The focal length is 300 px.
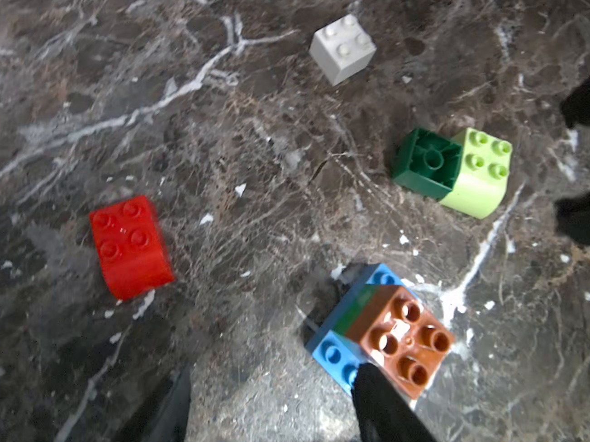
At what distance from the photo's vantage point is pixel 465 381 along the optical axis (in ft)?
0.655

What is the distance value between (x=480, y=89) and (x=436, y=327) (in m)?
0.192

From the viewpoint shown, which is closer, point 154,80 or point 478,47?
point 154,80

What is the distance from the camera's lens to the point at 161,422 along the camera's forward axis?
0.072 meters

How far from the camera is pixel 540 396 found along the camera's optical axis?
0.678ft

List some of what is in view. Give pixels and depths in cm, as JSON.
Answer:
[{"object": "white brick", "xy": [344, 46], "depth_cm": 20.4}, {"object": "red brick", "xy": [129, 247], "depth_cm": 15.8}, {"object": "orange brick", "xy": [403, 338], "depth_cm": 13.5}]

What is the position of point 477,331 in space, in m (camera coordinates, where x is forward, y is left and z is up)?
(0.207, -0.114, -0.064)

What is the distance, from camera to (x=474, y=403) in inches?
7.80

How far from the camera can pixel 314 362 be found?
0.185 metres

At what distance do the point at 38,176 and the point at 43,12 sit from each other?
115 mm

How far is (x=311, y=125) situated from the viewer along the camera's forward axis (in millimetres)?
213

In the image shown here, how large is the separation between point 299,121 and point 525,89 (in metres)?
0.185

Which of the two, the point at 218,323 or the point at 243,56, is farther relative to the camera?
the point at 243,56

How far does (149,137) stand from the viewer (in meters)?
0.190

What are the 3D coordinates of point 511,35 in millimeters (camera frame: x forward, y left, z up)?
(261, -177, 144)

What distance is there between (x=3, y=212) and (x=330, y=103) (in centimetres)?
21.8

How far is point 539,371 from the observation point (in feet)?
0.688
